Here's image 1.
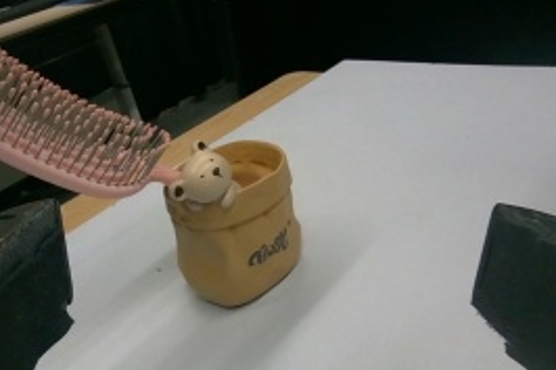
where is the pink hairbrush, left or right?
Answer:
left
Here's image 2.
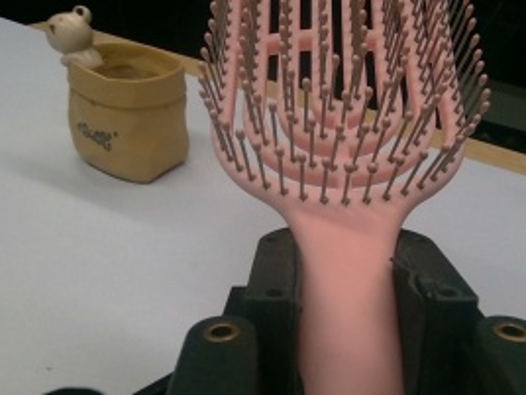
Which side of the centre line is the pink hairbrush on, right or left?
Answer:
right
